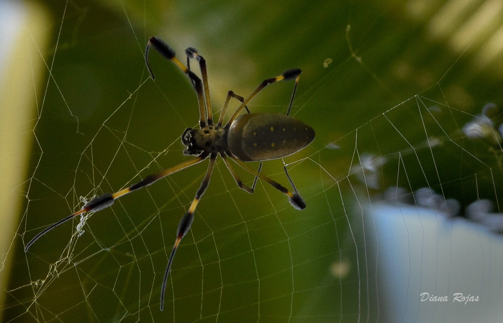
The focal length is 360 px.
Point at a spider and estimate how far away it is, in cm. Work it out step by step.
Position in the image: (221, 143)
Opposite edges: (24, 250), (298, 81)
Size in pixels = √((298 - 24)² + (250 - 81)²) = 322 px
Actual size ≈ 7.2 cm
Distance = focal length · actual size / size in pixels = 360 · 7.2 / 322 = 8.0 cm
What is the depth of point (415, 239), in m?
0.120
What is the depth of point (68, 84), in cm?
9.6
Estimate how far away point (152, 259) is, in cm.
10.7
